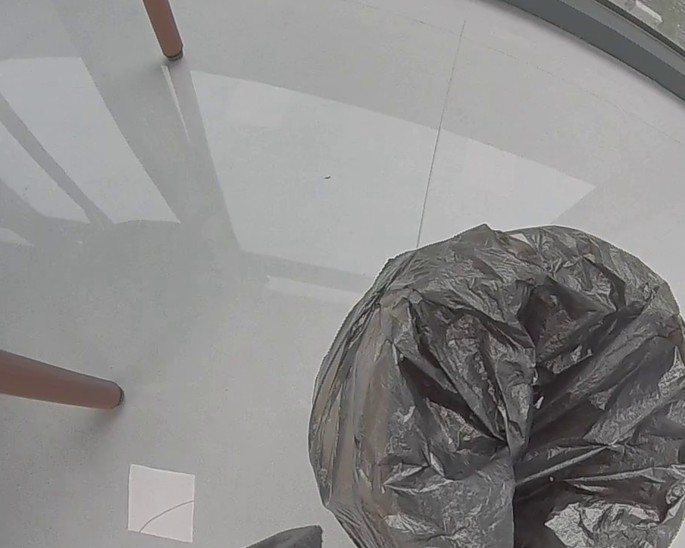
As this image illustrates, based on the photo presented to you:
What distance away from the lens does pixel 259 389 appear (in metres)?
0.39

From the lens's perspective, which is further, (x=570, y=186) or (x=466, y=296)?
(x=570, y=186)

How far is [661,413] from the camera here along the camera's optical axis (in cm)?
18.7

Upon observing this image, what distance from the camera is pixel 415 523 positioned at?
0.521 ft

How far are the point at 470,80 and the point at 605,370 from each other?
0.45 meters

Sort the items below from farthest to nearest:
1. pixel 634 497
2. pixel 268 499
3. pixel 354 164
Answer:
pixel 354 164 → pixel 268 499 → pixel 634 497

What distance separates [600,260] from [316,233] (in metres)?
0.30

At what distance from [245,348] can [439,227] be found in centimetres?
24.4

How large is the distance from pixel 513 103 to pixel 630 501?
1.688 ft

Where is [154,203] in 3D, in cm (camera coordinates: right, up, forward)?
(-20.7, 7.8, 43.9)

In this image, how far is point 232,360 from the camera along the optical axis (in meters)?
0.40

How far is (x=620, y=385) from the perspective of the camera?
0.20 m

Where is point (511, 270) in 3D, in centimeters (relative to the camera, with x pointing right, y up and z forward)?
(8.7, 0.3, 19.3)

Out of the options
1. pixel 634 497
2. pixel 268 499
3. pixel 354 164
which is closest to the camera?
pixel 634 497

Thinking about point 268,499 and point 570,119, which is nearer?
point 268,499

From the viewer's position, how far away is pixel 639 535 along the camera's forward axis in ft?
0.50

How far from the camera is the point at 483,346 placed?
190 mm

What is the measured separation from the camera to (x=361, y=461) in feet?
0.58

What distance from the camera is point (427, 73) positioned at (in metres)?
0.50

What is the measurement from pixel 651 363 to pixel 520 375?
10.0 centimetres

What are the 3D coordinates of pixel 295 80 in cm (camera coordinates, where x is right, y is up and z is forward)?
(-6.8, 23.3, 48.5)

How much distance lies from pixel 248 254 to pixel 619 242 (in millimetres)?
474

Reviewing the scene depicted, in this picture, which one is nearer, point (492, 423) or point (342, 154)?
point (492, 423)
